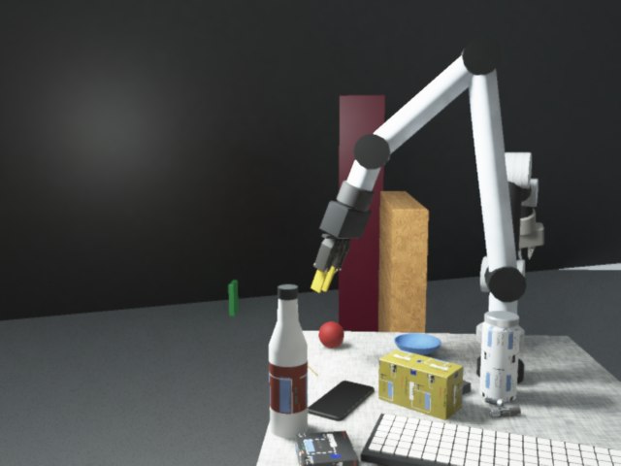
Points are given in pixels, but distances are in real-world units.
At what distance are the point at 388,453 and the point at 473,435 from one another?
140 mm

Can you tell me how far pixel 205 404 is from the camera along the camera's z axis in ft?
8.527

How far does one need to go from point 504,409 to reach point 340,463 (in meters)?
0.331

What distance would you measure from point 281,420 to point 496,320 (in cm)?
39.8

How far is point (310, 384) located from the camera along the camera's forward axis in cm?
106.3

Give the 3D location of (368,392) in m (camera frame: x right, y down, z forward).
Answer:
(0.103, 0.285, 1.010)

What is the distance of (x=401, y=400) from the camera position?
0.971m

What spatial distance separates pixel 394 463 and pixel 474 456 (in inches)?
4.40

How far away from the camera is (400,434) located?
33.40 inches

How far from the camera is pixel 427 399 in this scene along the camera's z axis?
938mm

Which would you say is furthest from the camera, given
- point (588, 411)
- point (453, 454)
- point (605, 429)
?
point (588, 411)

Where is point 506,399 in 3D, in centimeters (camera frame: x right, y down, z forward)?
(33.9, 28.7, 97.7)

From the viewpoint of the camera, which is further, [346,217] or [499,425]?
[346,217]

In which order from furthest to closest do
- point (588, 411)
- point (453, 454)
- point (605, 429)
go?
1. point (588, 411)
2. point (605, 429)
3. point (453, 454)

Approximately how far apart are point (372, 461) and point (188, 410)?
1.916m

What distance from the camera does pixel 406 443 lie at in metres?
0.821

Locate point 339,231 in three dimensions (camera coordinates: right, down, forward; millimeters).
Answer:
(53, -3, 1054)

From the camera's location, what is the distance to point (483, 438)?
2.735 ft

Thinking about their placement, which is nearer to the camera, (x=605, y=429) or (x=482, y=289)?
(x=605, y=429)

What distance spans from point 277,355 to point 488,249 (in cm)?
45.7

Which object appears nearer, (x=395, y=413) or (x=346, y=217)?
(x=395, y=413)

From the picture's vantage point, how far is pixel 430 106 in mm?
1018

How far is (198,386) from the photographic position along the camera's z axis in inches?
109.79
